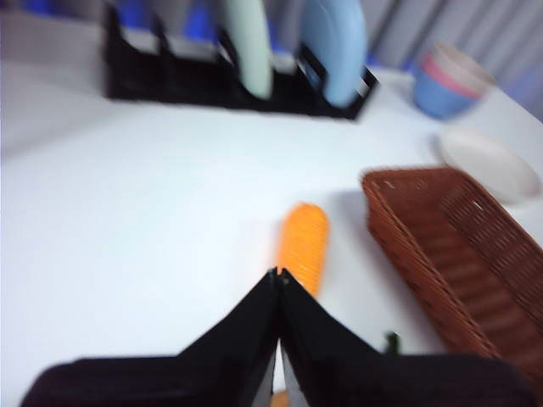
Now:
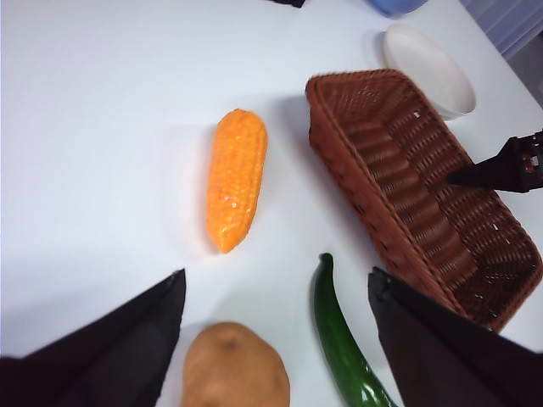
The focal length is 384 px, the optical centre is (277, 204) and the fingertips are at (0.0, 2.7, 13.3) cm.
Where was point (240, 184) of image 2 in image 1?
[305, 264]
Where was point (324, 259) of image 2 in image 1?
[391, 340]
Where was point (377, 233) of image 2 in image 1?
[433, 310]
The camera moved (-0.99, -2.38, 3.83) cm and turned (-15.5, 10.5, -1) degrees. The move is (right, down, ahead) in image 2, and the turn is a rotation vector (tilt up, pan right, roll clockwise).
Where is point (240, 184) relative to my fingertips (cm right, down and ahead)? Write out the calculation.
In image 1: (305, 264)
Lens distortion: small
Corrected for the turn = (305, 264) rotated by (15.5, -10.5, 1) degrees = (234, 159)
Disparity in y = 159 - 184 = -25 px
Pixels from centre = 159 - 204 = -45 px
Depth = (focal length × move down - pixels from centre × move ahead) / disparity = (384 × (-2.38) - (-45) × 3.83) / (-25) = (-913.92 - (-172.35)) / (-25) = -741.57 / (-25) = 29.7 cm
Right of the camera = (x - centre x) × depth / focal length = (240 - 277) × 29.7 / 384 = -2.9 cm
Down from the camera = (y - centre y) × depth / focal length = (184 - 204) × 29.7 / 384 = -1.5 cm
Offset = (right, down, depth) - fingertips = (-2.9, -1.5, 29.7) - (0.0, 2.7, 13.3) = (-2.9, -4.2, 16.4) cm
If I closed now, would that point be between the fingertips? no
